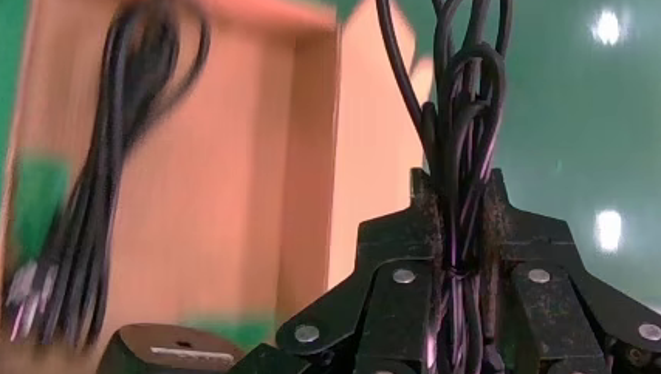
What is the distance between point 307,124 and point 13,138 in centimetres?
16.7

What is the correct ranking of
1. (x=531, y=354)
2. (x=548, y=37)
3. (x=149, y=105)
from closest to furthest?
(x=531, y=354), (x=149, y=105), (x=548, y=37)

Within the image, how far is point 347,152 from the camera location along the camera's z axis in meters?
0.431

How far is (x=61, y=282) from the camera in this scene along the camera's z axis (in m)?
0.369

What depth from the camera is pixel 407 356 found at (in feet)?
0.307

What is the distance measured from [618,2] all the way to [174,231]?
5.434 ft

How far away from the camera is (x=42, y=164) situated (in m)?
0.377

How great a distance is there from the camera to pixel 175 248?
1.354ft

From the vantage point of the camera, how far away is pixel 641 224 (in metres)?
1.709

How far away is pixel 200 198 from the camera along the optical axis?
0.424m

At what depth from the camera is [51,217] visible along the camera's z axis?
0.377m

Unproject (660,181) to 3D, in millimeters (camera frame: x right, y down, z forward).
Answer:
(915, -15, 1776)

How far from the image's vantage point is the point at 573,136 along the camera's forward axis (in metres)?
1.583

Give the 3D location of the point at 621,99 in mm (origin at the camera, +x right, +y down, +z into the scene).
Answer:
(771, -232, 1706)

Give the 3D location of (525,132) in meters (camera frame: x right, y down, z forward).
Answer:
(0.444, -0.125, 1.491)

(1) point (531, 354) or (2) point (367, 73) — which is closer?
(1) point (531, 354)

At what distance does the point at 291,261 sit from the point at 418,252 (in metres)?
0.322

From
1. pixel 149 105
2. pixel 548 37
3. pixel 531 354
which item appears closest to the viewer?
pixel 531 354

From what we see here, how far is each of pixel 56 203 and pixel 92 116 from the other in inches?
2.03

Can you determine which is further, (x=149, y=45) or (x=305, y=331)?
(x=149, y=45)

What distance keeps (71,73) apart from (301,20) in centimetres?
13.8

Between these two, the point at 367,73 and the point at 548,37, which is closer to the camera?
the point at 367,73

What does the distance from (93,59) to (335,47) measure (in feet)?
0.470
